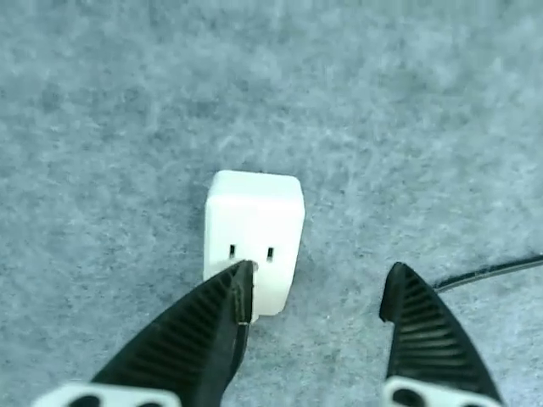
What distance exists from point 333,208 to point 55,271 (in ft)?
0.358

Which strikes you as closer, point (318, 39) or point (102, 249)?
point (318, 39)

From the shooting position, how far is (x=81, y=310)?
15.8 cm

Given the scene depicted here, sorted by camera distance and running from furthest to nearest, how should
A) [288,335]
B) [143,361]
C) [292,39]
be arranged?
[288,335], [292,39], [143,361]

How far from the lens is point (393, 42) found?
109 mm

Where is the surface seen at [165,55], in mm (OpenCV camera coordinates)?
(-34, -43, 110)

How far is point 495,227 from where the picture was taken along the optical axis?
5.51 inches

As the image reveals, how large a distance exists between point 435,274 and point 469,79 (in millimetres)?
75

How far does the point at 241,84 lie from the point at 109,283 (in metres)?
0.095

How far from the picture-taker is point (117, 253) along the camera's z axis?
0.144 m

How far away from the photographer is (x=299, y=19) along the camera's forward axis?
0.106 m

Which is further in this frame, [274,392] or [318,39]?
[274,392]

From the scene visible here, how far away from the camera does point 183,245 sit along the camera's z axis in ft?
0.469

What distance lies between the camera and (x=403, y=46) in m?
0.109

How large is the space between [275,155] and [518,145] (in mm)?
78

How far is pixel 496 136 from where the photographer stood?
0.401ft

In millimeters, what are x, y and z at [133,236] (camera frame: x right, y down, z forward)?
(-55, 12, 141)

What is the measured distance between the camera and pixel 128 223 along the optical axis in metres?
0.138

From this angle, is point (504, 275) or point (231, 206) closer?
point (231, 206)

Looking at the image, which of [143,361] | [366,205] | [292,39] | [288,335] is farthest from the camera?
[288,335]

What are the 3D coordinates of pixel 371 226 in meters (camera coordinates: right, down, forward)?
(0.032, 0.008, 0.140)

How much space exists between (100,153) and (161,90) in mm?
31
